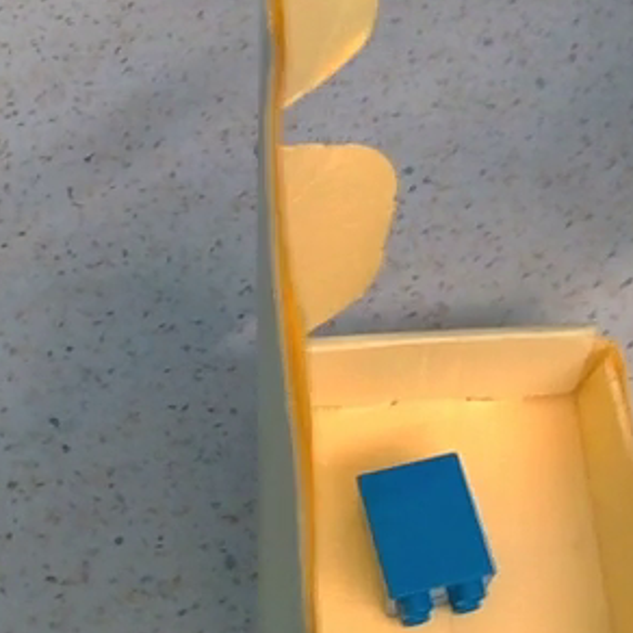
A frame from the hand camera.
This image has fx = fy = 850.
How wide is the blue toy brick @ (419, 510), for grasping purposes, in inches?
About 1.2 in.
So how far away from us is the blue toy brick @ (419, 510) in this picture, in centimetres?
About 25.1 cm.
